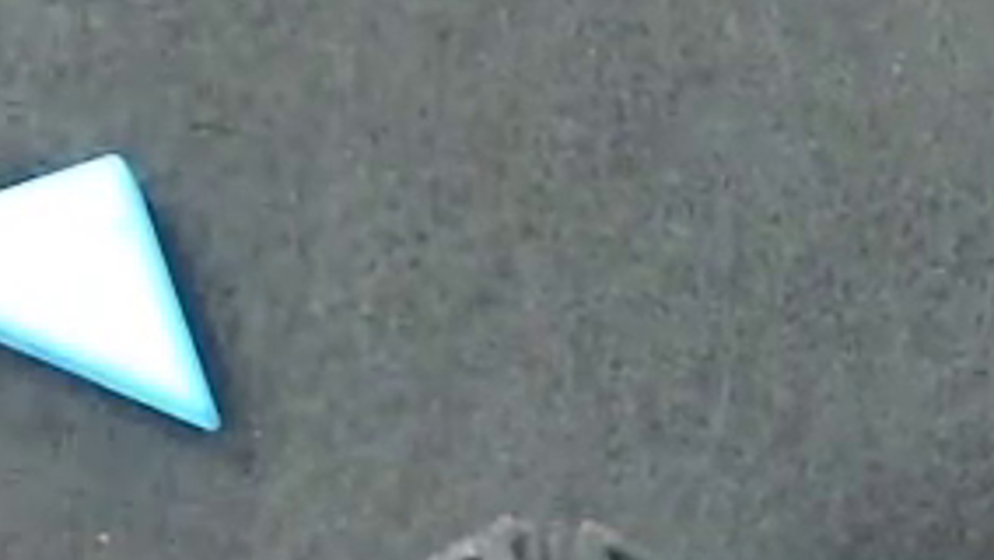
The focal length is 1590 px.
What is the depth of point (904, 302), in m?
0.19
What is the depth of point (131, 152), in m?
0.19
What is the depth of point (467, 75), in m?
0.20
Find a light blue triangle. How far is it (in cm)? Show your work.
Pixel: (47, 281)
Edges: (19, 350), (100, 159)
Size in the image = sqrt((100 - 19)**2 + (350 - 159)**2) = 207 px
Real size ~ 2.4 cm
Distance from the camera = focal length * real size / size in the image = 1590 * 2.4 / 207 = 18.4 cm
